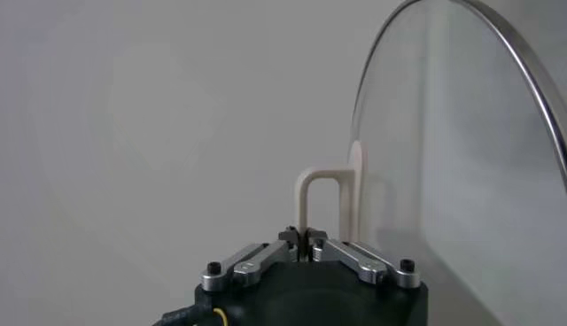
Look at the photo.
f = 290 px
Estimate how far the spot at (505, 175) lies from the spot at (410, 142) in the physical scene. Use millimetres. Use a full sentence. The spot at (505, 175) lies at a distance from the spot at (410, 142) of about 250 millimetres.
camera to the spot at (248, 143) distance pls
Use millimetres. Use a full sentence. Looking through the camera, the spot at (248, 143) is about 572 millimetres away.
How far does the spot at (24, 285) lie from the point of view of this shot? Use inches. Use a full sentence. Along the camera's viewing axis, the spot at (24, 285) is 26.0 inches out.
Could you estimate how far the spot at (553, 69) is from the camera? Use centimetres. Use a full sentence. The depth of the spot at (553, 69) is 24.1 centimetres.
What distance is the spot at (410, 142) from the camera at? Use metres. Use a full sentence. The distance from the camera to the spot at (410, 142) is 0.549 metres.
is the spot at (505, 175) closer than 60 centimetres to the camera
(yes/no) Yes
